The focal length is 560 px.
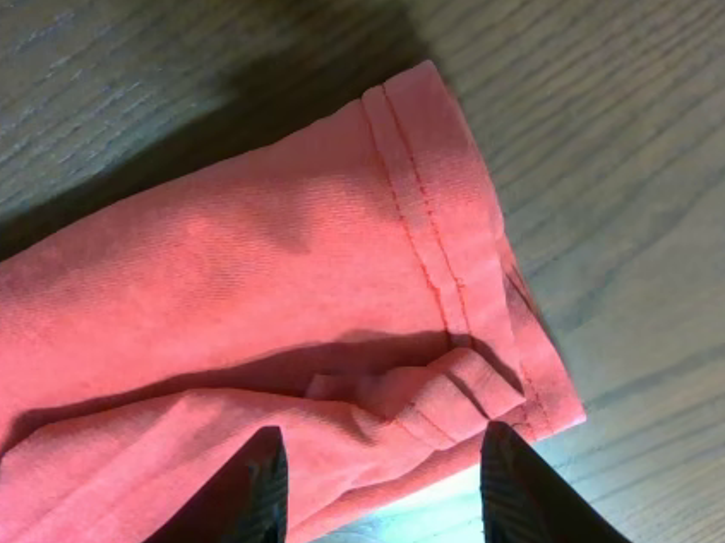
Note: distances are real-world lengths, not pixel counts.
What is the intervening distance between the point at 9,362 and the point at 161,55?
0.092 m

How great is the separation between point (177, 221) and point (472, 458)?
0.124m

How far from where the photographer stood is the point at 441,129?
12.7 centimetres

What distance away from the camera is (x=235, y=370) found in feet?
0.548

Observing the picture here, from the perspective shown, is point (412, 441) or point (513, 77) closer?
point (513, 77)

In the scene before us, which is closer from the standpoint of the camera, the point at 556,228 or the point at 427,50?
the point at 427,50

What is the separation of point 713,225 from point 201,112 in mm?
157

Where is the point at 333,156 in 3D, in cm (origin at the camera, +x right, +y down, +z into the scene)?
(-0.7, -2.8, 13.5)

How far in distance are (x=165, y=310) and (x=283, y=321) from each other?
32mm

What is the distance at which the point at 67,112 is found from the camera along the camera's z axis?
0.435 feet

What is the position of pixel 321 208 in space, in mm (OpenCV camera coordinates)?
(-10, -16, 138)

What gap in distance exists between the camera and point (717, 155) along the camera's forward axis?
162mm

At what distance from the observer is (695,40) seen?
146 mm

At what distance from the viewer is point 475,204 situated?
0.431ft

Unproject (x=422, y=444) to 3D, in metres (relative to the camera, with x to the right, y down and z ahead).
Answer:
(0.019, 0.055, 0.176)

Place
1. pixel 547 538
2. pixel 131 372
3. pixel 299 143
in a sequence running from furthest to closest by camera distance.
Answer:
pixel 131 372, pixel 299 143, pixel 547 538

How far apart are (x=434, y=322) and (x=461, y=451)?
0.172ft

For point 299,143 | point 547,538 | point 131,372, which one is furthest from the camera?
point 131,372

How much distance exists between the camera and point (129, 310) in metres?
0.149

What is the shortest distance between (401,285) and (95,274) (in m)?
0.080

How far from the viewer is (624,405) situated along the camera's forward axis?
20.0 cm

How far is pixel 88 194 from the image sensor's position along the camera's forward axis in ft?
0.465
